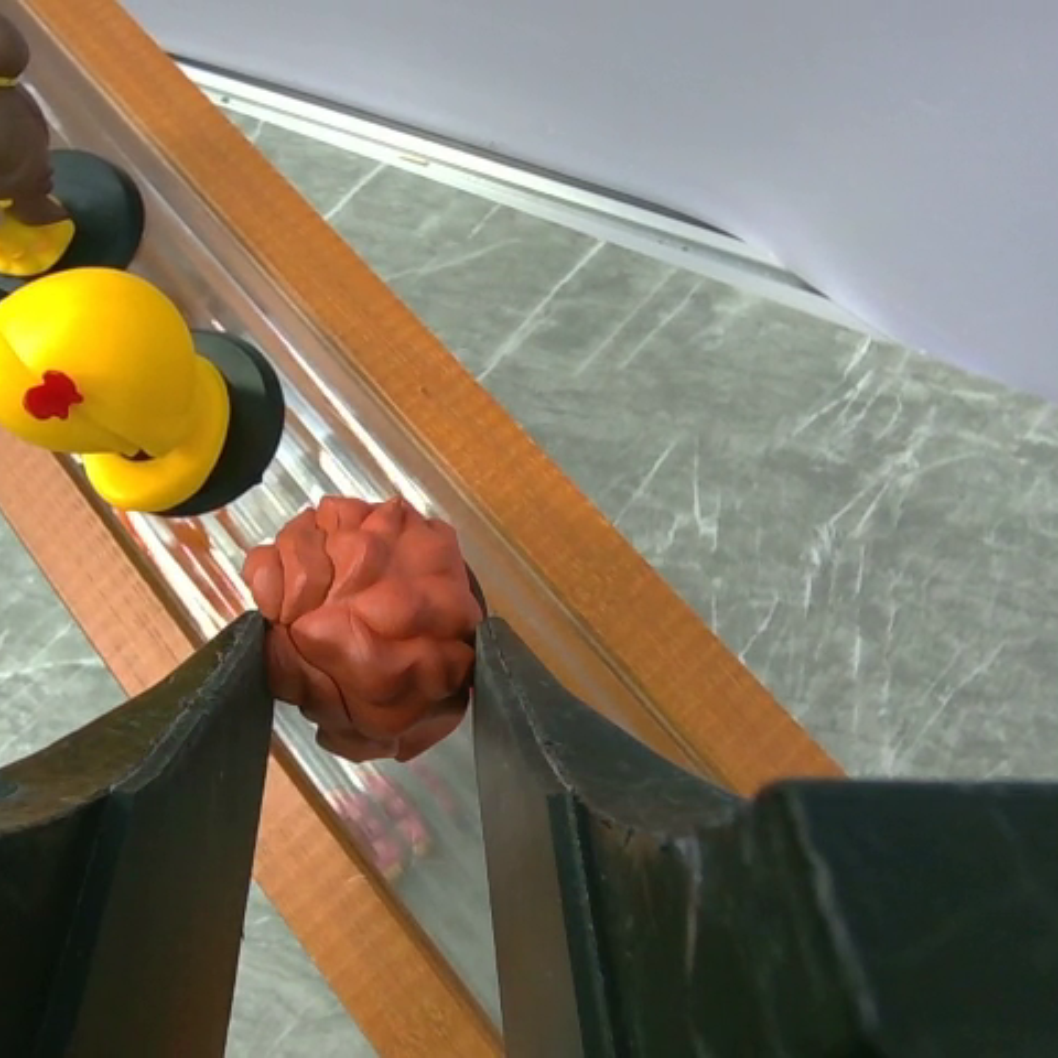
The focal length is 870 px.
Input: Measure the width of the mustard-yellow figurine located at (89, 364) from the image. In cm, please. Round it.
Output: 3 cm or so.
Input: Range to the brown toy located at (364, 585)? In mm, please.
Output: About 135 mm from the camera.
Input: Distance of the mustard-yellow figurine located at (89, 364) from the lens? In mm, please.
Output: It's about 147 mm away.
